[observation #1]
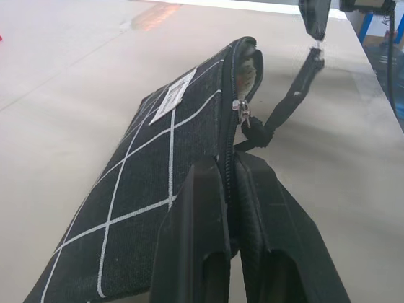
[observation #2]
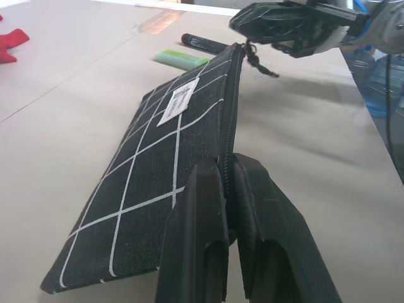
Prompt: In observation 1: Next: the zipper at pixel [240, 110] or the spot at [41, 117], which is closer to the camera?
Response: the zipper at pixel [240, 110]

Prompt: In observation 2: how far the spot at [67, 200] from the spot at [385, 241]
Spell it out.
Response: ten inches

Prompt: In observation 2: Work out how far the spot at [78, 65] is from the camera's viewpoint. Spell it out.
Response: fifteen inches

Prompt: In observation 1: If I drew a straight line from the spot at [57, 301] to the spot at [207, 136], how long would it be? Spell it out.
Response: four inches

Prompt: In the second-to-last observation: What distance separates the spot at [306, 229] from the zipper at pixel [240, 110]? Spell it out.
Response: three inches

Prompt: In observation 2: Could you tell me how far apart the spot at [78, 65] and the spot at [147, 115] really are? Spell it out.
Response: nine inches

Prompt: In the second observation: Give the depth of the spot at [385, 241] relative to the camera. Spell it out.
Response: seven inches

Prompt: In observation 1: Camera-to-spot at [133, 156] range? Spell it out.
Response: seven inches

